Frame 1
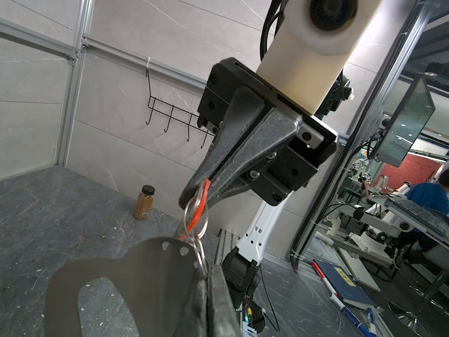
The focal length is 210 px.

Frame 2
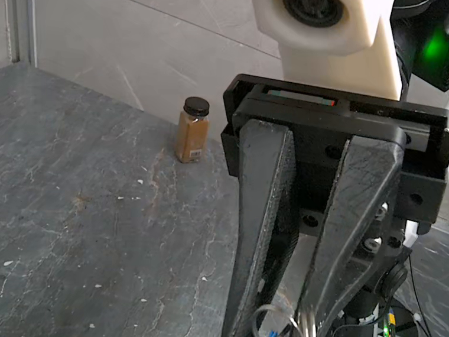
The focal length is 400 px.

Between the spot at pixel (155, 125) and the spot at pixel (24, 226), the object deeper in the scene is the spot at pixel (155, 125).
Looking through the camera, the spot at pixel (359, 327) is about 20 inches away.
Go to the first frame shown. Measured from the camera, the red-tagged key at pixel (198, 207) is 4 inches away.
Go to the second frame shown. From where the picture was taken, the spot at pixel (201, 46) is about 32 inches away.
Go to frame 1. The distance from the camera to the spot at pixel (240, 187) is 6 inches.
